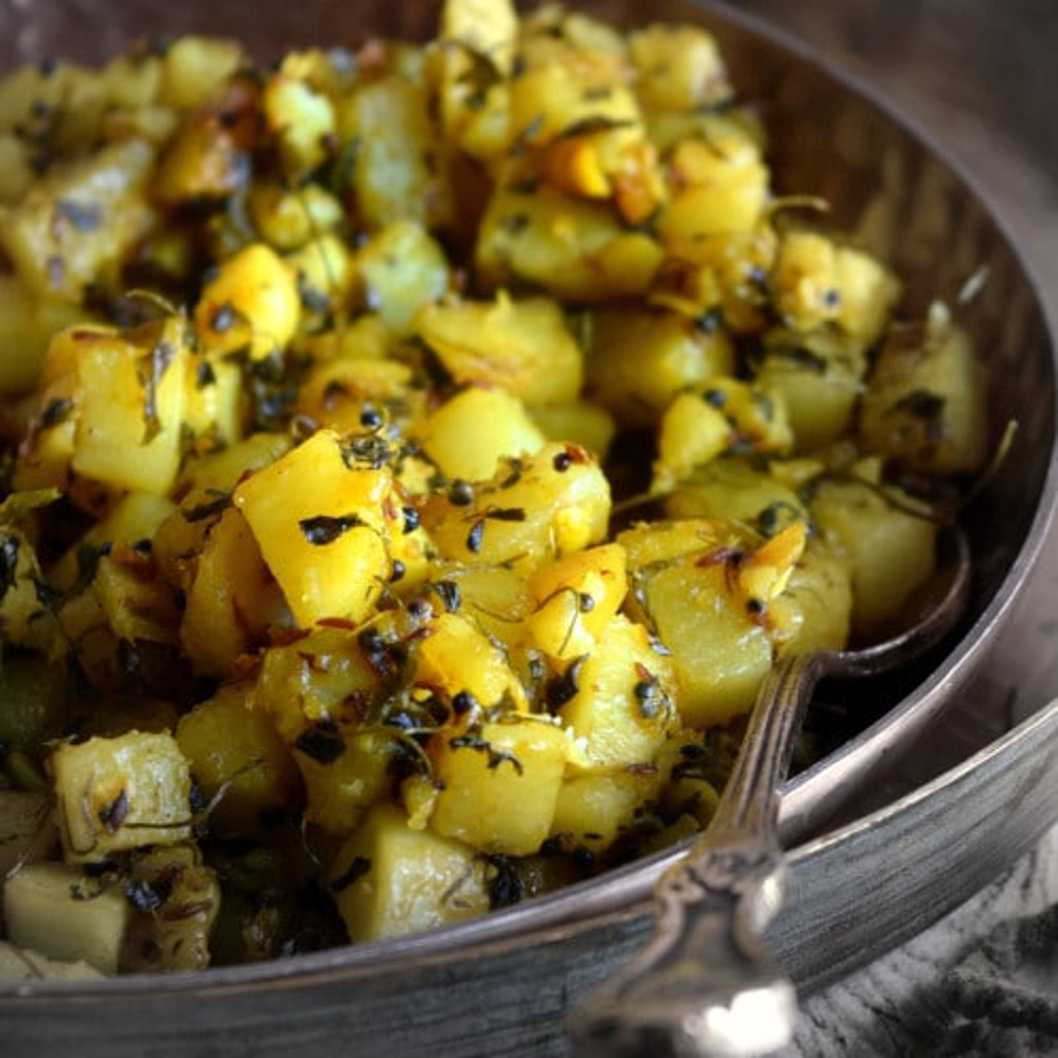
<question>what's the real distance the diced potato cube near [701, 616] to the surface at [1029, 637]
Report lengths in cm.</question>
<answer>Somewhere around 7.4 cm.</answer>
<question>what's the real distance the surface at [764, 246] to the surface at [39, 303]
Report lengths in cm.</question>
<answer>Somewhere around 9.4 cm.</answer>
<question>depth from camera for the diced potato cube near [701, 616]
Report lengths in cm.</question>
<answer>Its depth is about 26.4 cm.</answer>
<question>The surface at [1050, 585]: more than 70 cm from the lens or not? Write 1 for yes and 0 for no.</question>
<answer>0</answer>
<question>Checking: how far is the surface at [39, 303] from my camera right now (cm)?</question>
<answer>About 31.2 cm from the camera.</answer>
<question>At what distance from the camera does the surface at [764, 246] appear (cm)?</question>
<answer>Approximately 31.8 cm.</answer>
